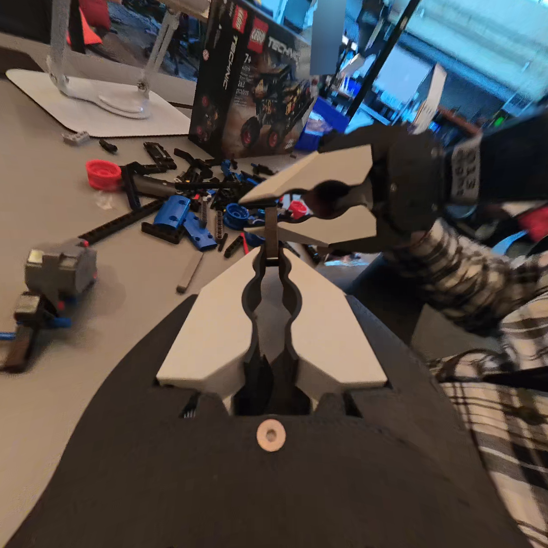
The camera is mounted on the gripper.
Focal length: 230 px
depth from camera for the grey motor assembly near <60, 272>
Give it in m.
0.141 m
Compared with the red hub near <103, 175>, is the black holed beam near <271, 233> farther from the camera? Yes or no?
no
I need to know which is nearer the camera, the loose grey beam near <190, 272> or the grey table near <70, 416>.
the grey table
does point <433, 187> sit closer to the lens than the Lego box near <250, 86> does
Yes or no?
yes
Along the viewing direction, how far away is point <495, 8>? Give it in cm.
412.3 cm
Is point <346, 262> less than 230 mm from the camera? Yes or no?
no
